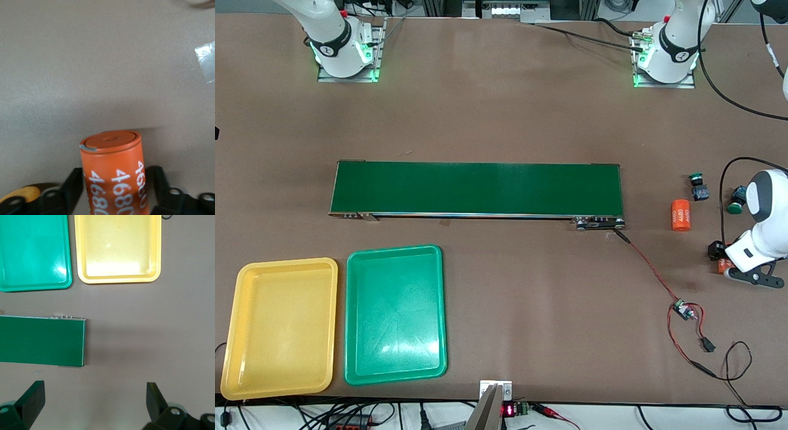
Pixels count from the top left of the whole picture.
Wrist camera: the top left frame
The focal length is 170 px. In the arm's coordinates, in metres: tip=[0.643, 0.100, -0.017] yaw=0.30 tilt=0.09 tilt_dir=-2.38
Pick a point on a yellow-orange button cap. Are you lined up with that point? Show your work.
Yellow-orange button cap: pixel (30, 193)
Where the gripper would land: (118, 175)
Gap right in the image ≈ -0.075 m
Gap up in the image ≈ -0.008 m
Image right, in the arm's axes = (cos(yaw), sin(yaw)) = (cos(0.30), sin(0.30)) = (0.955, 0.296)
Image up, in the arm's axes = (-sin(yaw), cos(yaw)) = (-0.296, 0.955)
Move = gap right × image right + gap up × image up = -0.075 × (0.955, 0.296) + (-0.008) × (-0.296, 0.955) = (-0.069, -0.030) m
Target = tip + move = (0.643, 0.100) + (-0.069, -0.030) = (0.574, 0.070) m
Distance to move = √((-0.069)² + (-0.030)²) = 0.075 m
Lined up (within 0.02 m)? 0.075 ≥ 0.02, so no
